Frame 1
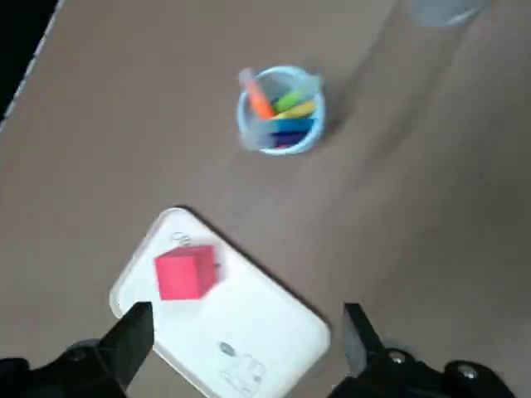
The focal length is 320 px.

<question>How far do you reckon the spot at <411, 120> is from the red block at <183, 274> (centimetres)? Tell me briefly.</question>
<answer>That's roughly 34.7 centimeters.</answer>
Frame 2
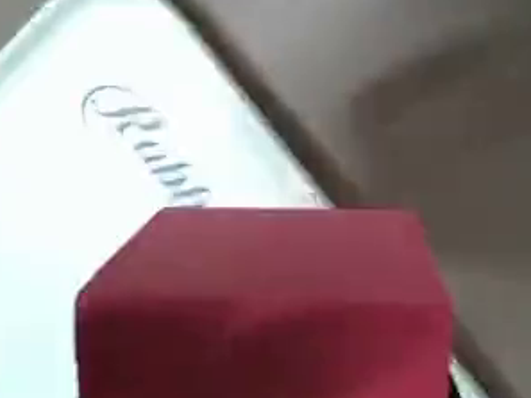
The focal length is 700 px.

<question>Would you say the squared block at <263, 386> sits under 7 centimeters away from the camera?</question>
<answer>No</answer>
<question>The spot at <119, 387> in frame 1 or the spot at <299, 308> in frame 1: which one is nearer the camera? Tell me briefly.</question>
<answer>The spot at <119, 387> in frame 1 is the nearer one.</answer>
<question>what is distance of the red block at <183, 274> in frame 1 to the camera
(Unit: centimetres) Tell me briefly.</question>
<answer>Roughly 41.7 centimeters.</answer>
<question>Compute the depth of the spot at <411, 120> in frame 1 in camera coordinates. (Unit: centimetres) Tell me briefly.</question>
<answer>39.4 centimeters.</answer>
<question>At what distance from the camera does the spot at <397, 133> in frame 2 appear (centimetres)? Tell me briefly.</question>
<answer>The spot at <397, 133> in frame 2 sits about 22.3 centimeters away.</answer>
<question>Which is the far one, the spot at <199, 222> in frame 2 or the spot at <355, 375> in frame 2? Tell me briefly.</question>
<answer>The spot at <199, 222> in frame 2 is further away.</answer>
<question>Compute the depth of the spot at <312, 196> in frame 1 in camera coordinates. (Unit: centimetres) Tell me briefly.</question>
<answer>Roughly 43.2 centimeters.</answer>
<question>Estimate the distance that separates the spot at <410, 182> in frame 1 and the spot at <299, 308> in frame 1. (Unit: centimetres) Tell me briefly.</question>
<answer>Somewhere around 22.5 centimeters.</answer>
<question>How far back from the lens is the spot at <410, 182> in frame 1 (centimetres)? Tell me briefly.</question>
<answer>40.3 centimeters or so.</answer>
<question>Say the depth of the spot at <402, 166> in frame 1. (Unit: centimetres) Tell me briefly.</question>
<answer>About 40.3 centimeters.</answer>
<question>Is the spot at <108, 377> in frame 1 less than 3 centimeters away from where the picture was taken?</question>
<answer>No</answer>
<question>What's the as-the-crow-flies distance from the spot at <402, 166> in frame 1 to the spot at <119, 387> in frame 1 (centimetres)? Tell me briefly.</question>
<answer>It's about 39.5 centimeters.</answer>
